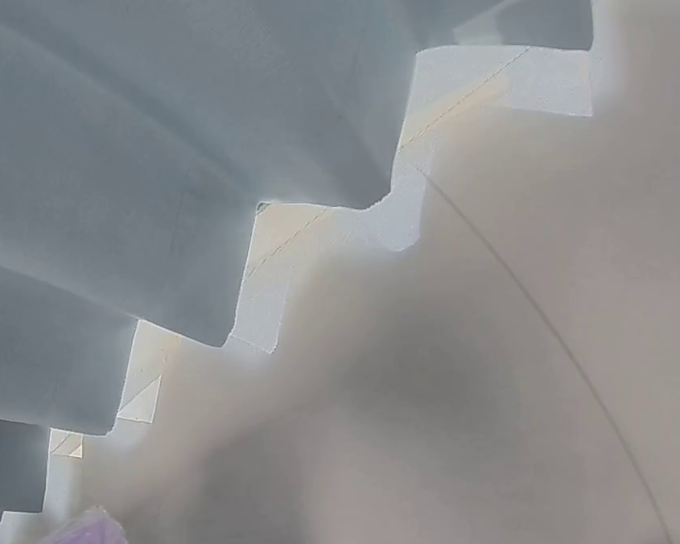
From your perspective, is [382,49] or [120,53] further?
[382,49]

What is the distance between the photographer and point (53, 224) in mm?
220

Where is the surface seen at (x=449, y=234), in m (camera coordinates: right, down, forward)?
(0.087, -0.031, 0.345)

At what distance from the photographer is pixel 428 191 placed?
1.216 feet

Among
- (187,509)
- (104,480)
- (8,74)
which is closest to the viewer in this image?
(8,74)

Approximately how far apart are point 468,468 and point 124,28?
340 mm

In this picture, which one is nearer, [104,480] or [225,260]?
[225,260]

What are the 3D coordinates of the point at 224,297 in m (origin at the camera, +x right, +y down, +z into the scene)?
(-0.098, 0.020, 0.348)

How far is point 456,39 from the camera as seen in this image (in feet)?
1.160

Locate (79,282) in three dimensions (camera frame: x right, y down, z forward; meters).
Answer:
(-0.167, 0.000, 0.238)

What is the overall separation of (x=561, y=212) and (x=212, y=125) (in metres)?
0.258

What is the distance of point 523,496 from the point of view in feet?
0.795

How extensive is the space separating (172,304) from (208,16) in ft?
0.653

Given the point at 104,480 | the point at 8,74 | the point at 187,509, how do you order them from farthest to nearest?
the point at 104,480
the point at 187,509
the point at 8,74

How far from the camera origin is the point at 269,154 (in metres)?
0.312

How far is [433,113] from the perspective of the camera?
0.400 m

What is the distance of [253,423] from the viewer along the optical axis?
354 millimetres

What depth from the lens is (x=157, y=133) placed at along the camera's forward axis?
0.293m

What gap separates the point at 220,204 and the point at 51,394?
0.815ft

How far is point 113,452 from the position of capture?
429 millimetres

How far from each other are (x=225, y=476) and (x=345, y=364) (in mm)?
154

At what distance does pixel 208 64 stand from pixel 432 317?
0.752 ft
